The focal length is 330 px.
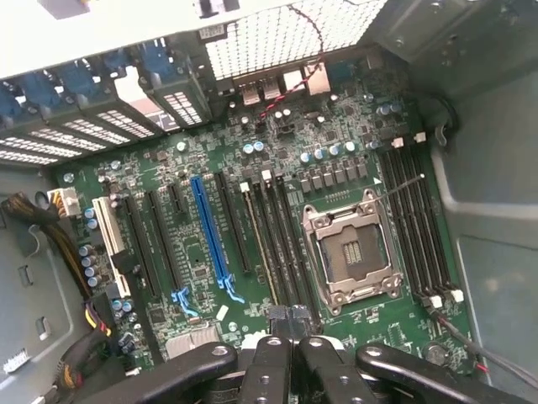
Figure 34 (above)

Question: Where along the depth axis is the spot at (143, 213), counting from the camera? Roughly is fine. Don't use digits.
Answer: Two hundred ninety-one millimetres.

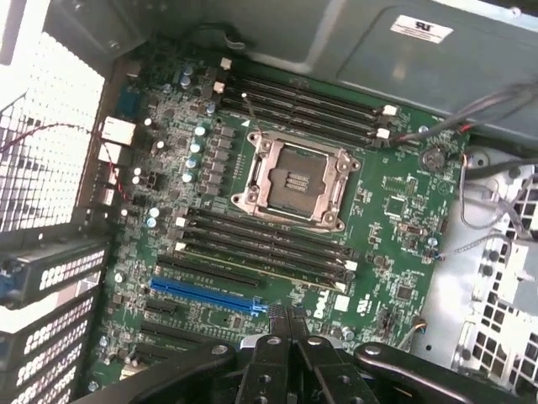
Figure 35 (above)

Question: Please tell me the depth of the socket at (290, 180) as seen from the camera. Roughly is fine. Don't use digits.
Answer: Two hundred ninety-four millimetres.

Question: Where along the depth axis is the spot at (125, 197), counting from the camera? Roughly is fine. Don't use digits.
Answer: Two hundred ninety millimetres.

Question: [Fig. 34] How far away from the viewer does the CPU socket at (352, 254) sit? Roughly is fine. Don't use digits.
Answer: Two hundred ninety-nine millimetres.

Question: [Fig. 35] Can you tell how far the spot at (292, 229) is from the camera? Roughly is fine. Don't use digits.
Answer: Two hundred ninety-eight millimetres.

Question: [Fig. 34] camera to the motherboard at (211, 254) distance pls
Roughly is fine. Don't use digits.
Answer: Two hundred eighty-seven millimetres.

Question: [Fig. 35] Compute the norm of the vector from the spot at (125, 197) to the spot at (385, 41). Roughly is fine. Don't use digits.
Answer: Two hundred thirty-seven millimetres.

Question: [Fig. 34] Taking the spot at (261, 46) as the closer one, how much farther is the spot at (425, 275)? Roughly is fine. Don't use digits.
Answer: Eighty-six millimetres.

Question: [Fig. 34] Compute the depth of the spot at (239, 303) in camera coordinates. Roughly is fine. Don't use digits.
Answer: Two hundred ninety-eight millimetres.

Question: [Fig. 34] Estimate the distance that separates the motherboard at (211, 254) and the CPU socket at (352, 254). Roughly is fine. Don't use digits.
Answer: One hundred twenty-six millimetres.

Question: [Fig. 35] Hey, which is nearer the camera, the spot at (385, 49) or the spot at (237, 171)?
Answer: The spot at (385, 49).

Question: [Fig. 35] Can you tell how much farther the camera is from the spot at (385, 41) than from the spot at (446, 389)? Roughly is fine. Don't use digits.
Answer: One hundred thirty-two millimetres.

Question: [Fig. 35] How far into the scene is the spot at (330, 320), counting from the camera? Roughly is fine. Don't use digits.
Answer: Three hundred two millimetres.

